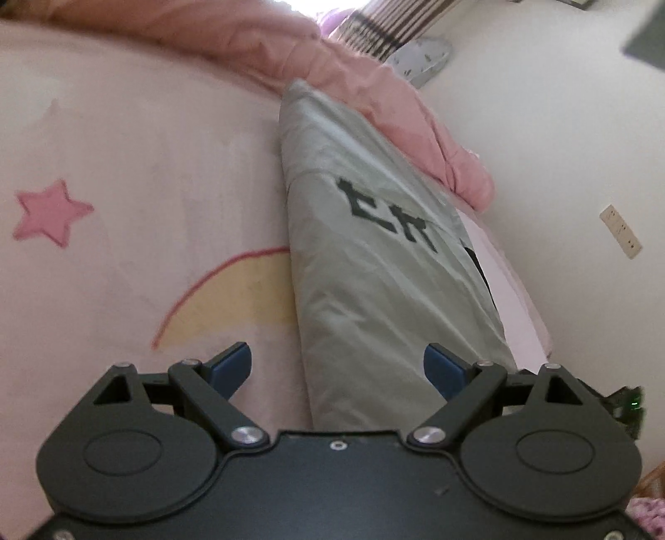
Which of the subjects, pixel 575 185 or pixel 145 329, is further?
pixel 575 185

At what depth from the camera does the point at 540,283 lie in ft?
3.892

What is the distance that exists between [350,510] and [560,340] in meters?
1.411

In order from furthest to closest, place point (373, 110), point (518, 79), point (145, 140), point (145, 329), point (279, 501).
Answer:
point (518, 79)
point (373, 110)
point (145, 140)
point (145, 329)
point (279, 501)

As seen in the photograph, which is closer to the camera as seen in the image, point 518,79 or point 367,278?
point 367,278

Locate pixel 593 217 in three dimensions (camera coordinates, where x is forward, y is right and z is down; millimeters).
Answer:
(1021, 1108, -233)

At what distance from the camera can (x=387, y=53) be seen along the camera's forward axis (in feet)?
6.120

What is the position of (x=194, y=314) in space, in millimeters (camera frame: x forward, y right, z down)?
(127, -69, 21)

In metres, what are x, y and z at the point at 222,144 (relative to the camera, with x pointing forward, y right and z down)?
(0.226, -0.103, -0.105)

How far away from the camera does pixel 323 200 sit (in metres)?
0.220

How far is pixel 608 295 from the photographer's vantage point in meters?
0.935

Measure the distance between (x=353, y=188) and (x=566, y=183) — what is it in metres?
1.413

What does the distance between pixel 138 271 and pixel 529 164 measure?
1649 mm

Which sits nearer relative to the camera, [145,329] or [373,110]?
[145,329]

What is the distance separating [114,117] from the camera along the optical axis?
0.153m

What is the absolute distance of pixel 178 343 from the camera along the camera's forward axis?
11.3 cm

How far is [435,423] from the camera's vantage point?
0.206 ft

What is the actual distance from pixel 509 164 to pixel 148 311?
168.1 cm

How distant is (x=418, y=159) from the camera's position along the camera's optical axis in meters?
0.739

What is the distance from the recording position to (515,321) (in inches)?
20.24

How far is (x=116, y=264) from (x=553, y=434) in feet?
0.549

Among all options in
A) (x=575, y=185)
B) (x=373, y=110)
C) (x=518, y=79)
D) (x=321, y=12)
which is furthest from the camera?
(x=321, y=12)

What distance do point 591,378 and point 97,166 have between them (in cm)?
152.0
